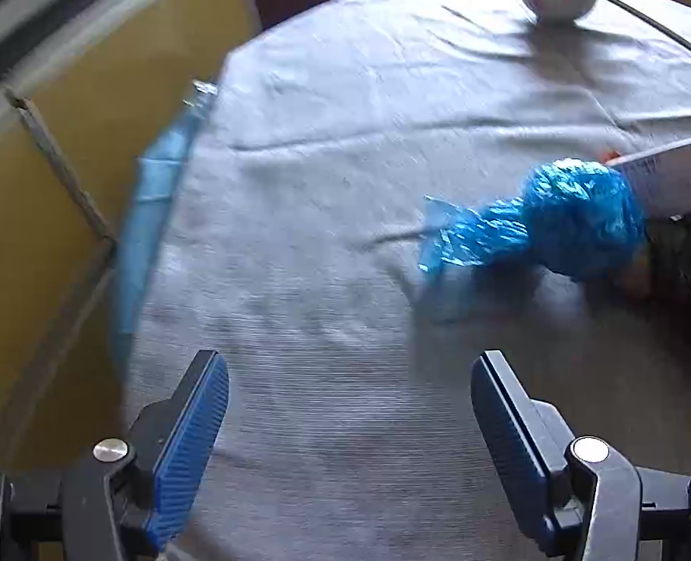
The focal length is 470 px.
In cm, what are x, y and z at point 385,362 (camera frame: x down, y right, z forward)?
(4.7, 2.3, 26.3)

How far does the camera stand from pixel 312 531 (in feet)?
0.696

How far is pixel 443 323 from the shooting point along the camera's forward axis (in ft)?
0.891

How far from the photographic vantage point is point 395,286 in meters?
0.291

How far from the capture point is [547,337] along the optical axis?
25.6 centimetres

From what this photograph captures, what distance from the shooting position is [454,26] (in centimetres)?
48.2

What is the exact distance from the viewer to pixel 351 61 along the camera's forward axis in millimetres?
457

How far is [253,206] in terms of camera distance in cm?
34.8

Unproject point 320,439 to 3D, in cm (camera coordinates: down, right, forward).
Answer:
(8.6, -1.4, 24.2)

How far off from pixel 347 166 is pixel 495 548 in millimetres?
286

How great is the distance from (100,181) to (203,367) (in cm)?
44.1

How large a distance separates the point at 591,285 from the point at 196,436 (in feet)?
0.853

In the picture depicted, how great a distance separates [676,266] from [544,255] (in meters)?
0.090

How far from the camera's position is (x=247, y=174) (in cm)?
36.9

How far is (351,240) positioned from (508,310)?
4.51 inches

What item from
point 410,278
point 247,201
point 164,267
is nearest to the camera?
point 410,278

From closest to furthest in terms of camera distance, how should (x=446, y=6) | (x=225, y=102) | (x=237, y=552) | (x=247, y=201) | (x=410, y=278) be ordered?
1. (x=237, y=552)
2. (x=410, y=278)
3. (x=247, y=201)
4. (x=225, y=102)
5. (x=446, y=6)

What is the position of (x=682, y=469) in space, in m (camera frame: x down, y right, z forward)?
(0.110, 0.185, 0.193)

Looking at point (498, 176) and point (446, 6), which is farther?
point (446, 6)

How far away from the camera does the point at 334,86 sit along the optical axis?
0.432m

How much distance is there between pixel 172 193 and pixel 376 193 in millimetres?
168

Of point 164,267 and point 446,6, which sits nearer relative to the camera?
point 164,267

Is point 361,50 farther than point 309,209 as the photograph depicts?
Yes
